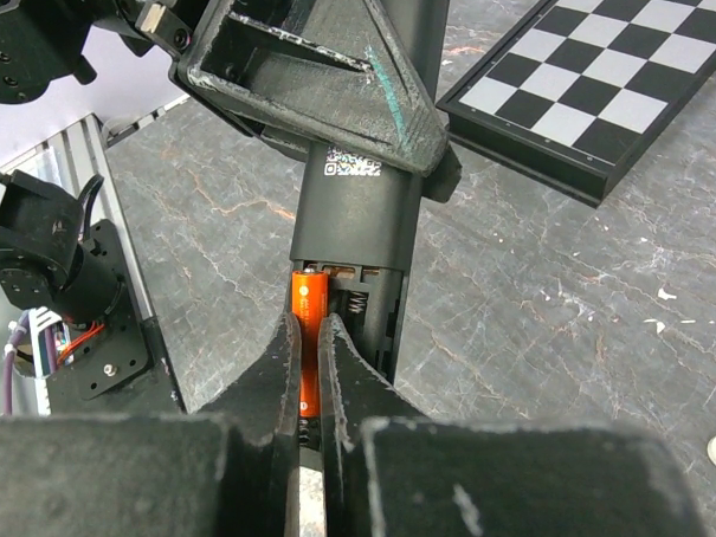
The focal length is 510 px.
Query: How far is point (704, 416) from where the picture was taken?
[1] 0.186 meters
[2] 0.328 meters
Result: [2] 0.328 meters
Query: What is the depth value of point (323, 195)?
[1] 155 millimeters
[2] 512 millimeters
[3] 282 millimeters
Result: [1] 155 millimeters
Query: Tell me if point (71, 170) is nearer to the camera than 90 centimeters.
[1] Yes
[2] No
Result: [1] Yes
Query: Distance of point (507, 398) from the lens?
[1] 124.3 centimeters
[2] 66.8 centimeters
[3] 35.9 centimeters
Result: [3] 35.9 centimeters
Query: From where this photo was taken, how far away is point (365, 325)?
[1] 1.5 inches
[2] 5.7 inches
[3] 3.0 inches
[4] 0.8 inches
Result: [2] 5.7 inches
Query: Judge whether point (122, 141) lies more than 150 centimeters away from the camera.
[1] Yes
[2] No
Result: [2] No
